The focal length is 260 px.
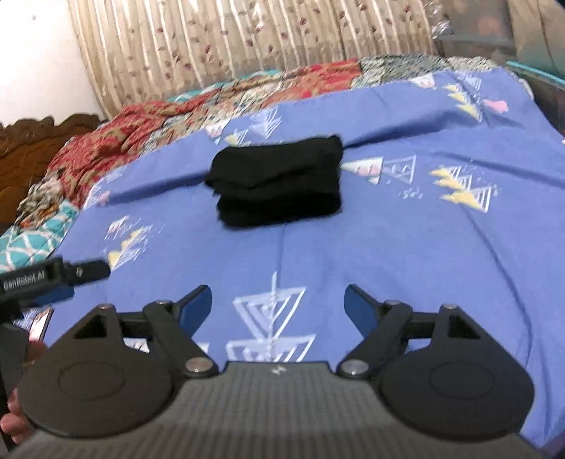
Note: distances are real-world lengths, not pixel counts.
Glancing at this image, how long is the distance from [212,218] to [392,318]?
0.42 metres

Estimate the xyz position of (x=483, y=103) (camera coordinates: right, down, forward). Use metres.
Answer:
(0.497, -0.301, 0.445)

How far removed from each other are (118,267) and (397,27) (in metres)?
1.46

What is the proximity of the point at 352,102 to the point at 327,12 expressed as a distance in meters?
0.82

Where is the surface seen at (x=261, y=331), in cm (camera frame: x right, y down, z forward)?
(-1.6, 10.1, 24.7)

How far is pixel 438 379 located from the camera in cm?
4.6

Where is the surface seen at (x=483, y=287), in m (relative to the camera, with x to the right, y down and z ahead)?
(0.198, 0.057, 0.195)

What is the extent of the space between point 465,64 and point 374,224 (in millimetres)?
709

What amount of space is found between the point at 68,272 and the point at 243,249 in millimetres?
249

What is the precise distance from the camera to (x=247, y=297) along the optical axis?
289mm

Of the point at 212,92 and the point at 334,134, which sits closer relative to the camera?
the point at 334,134

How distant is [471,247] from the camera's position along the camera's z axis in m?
0.24

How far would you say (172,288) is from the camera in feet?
1.11

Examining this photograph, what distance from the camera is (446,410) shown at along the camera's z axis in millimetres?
36

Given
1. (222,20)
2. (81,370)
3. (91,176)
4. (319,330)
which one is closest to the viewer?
(81,370)

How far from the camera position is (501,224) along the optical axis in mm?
241

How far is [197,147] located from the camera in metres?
0.65

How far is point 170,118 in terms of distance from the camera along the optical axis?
0.84 m

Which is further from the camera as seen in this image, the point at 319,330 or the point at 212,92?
the point at 212,92

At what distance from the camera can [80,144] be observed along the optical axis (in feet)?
2.83

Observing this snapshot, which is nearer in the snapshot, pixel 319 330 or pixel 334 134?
pixel 319 330

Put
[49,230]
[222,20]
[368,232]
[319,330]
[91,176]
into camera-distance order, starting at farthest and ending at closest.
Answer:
[222,20] > [91,176] > [49,230] > [368,232] > [319,330]

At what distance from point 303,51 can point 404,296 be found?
4.134 feet
